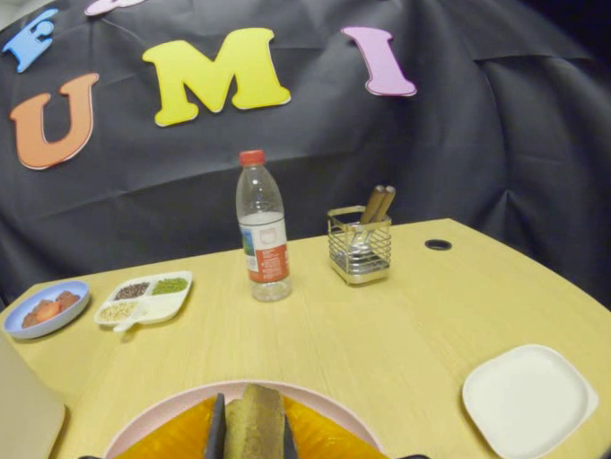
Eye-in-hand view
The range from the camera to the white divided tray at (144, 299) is 39.4 centimetres.
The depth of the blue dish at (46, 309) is 34.2 centimetres.
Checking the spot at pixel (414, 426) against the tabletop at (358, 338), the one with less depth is the spot at pixel (414, 426).
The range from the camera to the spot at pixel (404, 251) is 55.6 centimetres.
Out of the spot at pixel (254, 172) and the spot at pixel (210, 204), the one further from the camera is the spot at pixel (210, 204).
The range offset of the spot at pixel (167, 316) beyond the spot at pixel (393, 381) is 12.0 centimetres.
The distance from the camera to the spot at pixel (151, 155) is 64.0 centimetres.
